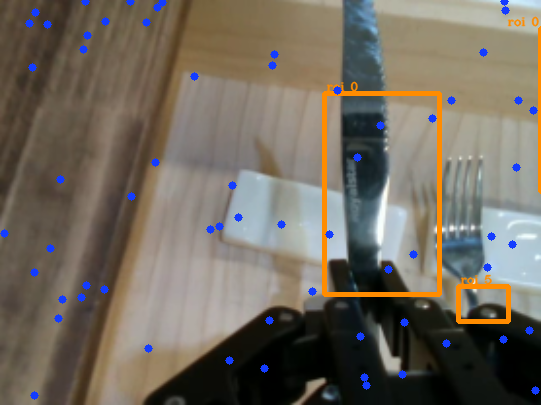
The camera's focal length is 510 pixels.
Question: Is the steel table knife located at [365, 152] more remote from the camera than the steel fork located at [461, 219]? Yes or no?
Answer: No

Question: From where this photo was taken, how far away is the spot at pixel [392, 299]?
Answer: 14.9cm

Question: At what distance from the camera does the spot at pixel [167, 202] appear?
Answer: 32.6cm

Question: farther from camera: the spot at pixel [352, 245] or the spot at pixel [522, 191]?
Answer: The spot at pixel [522, 191]

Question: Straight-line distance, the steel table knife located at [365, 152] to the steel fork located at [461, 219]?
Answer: 16.3cm

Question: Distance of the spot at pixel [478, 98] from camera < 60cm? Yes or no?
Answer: Yes

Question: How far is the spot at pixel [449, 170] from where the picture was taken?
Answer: 31.0cm

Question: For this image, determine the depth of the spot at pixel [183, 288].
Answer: 31.0cm

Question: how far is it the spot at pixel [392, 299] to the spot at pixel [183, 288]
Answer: 18.5cm

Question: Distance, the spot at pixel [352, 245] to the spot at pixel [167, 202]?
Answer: 18.2cm

